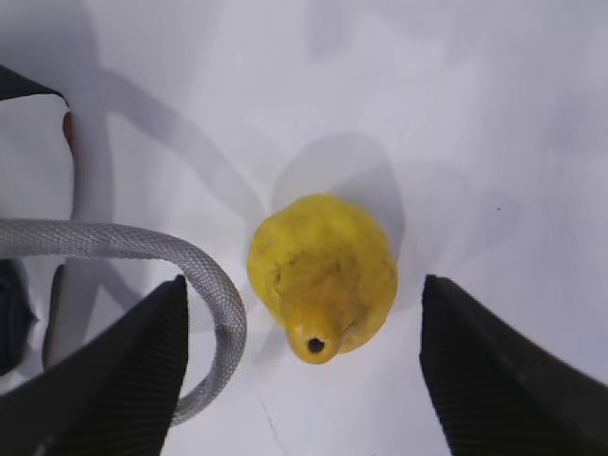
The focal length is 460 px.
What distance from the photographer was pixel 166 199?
273mm

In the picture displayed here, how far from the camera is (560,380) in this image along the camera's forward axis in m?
0.074

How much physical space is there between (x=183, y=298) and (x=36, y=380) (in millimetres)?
43

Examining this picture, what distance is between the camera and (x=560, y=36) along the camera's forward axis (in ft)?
0.842

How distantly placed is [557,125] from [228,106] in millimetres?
182

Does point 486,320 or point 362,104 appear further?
point 362,104

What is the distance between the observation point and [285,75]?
0.876ft

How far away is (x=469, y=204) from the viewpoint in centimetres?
25.8

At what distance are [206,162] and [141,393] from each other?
0.630 ft

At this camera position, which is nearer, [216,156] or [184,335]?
[184,335]

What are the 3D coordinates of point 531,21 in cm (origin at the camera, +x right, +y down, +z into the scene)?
(12.4, -10.4, 25.8)

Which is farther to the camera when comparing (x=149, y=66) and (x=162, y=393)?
(x=149, y=66)

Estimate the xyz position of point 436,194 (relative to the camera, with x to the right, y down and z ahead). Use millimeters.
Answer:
(72, -9, 259)

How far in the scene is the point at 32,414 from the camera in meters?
0.065

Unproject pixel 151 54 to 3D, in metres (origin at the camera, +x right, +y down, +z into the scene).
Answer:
(-0.090, -0.091, 0.273)

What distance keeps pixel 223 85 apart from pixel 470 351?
22.0 cm

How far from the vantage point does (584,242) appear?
0.254m

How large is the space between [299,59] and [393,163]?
8.0cm

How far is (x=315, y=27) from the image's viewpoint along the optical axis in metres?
0.266

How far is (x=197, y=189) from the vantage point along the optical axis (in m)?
0.271

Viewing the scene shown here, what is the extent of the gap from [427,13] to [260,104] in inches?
4.16
